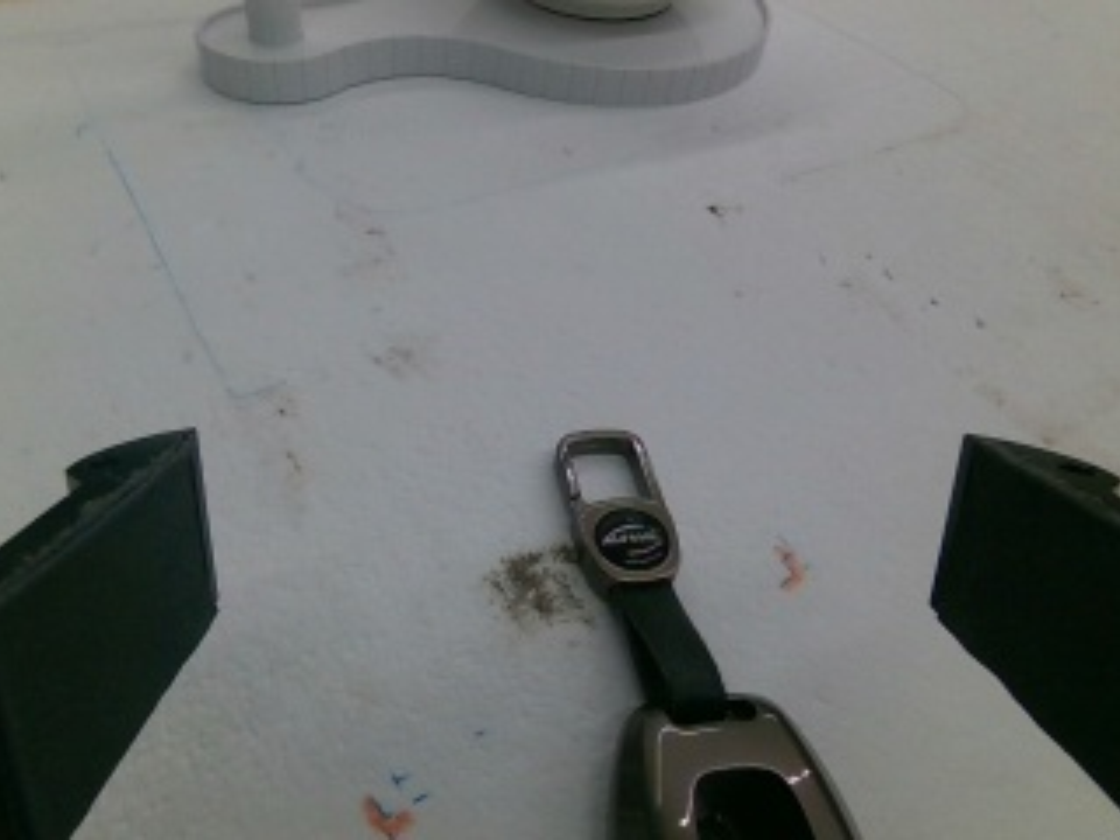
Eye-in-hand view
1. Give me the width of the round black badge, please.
1.5 centimeters.
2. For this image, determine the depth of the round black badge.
15.8 centimeters.
